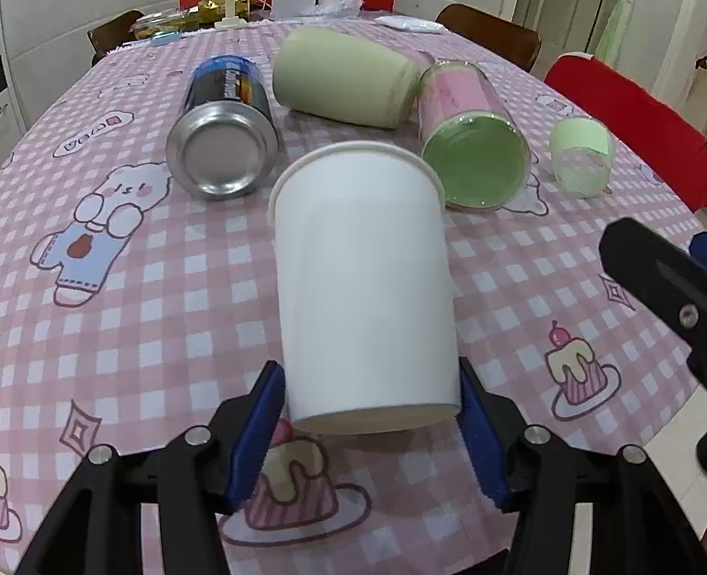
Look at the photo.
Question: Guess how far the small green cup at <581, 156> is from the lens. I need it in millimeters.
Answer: Looks like 218 millimeters.

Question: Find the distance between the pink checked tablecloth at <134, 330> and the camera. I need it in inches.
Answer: Around 5.6 inches.

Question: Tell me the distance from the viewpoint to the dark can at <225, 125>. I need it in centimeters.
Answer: Close to 16.0 centimeters.

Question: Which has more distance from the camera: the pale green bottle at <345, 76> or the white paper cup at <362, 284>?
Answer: I'd go with the pale green bottle.

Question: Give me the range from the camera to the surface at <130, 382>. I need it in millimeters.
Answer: I'd say 126 millimeters.

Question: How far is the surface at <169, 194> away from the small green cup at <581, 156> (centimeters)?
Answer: Best guess: 30.3 centimeters.

